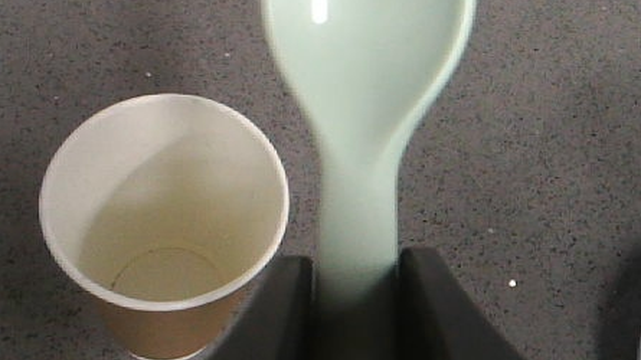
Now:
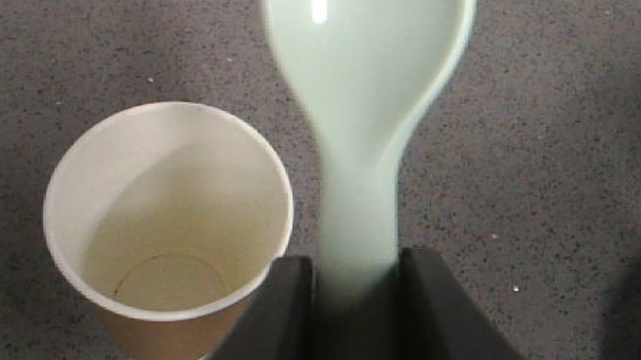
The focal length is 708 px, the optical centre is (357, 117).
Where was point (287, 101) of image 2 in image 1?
[284, 96]
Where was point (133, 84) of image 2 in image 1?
[130, 78]
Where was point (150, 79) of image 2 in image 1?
[147, 74]
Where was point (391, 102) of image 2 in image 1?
moved
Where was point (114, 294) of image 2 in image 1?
[112, 286]
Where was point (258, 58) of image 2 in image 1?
[256, 53]
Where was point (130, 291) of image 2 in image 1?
[127, 283]
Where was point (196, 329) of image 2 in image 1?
[194, 319]
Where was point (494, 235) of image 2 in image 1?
[491, 229]
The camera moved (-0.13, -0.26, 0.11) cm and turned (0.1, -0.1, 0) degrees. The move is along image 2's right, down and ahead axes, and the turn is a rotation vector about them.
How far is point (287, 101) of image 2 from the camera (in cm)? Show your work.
In image 1: (284, 96)
Lens distortion: small
Corrected for the turn = (284, 96) rotated by (-0.1, 0.1, 0) degrees = (285, 97)
Shift in y = 97 − 101 = -4 px, too small to triangulate
Depth by eye ≈ 44.7 cm
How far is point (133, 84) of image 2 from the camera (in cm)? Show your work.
In image 1: (130, 78)
Lens distortion: small
Corrected for the turn = (130, 78) rotated by (-0.1, 0.1, 0) degrees = (131, 79)
Shift in y = 79 − 84 = -5 px, too small to triangulate
Depth by eye ≈ 42.8 cm
